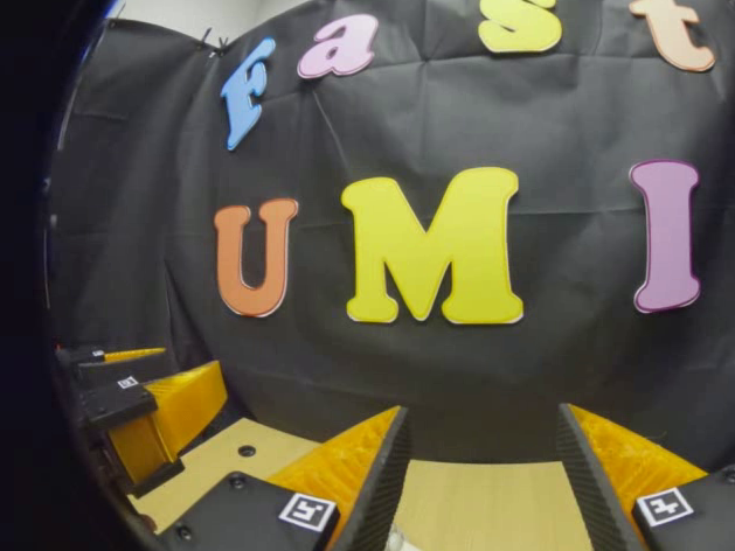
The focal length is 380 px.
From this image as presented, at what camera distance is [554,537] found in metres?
0.449

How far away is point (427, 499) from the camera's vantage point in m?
0.648

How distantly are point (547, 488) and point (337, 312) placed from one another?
619 mm

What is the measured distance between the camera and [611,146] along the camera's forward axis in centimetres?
58.7

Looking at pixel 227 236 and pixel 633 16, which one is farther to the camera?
pixel 227 236

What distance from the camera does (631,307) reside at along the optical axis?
0.588 metres

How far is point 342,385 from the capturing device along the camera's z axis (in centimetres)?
85.4

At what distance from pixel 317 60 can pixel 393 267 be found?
24.84 inches

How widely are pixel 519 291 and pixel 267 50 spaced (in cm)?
101.2

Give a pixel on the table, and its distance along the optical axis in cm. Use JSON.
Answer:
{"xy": [493, 532], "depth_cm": 50.3}

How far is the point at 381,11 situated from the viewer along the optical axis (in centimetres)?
76.3

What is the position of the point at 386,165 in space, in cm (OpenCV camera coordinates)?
(3.0, -25.9, 77.0)

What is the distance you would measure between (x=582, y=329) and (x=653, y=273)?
7.37 inches

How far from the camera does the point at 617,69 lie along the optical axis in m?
0.564

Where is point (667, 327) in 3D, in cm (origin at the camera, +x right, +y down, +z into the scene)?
(56.3, 11.2, 56.1)

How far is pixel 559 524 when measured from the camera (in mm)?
481

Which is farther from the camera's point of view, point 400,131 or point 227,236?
point 227,236
